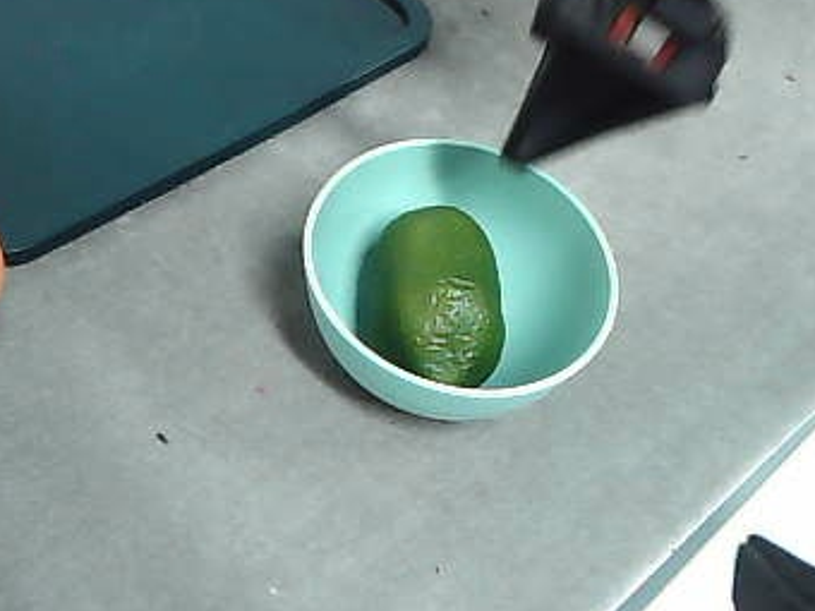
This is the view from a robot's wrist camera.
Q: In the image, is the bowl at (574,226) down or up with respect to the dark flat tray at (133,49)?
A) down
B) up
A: A
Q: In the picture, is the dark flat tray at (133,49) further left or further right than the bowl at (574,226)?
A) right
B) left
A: B
